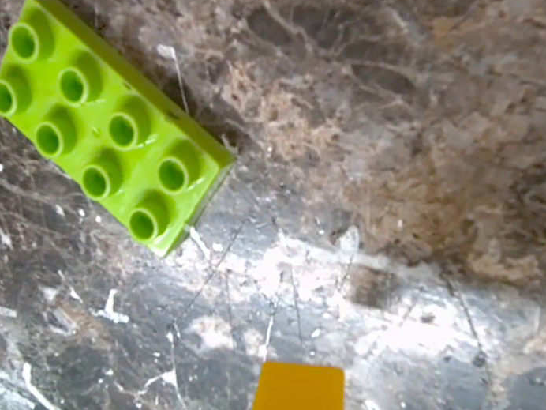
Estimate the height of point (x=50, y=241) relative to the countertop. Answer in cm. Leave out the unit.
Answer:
0.0
